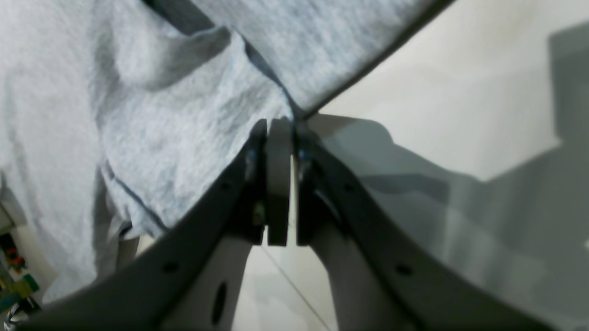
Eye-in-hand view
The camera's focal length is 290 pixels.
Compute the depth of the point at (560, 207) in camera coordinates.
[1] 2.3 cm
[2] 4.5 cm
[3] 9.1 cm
3
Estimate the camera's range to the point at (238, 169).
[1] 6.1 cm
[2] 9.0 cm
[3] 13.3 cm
2
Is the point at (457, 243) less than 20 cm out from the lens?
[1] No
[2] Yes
2
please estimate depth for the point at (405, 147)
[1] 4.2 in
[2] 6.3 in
1
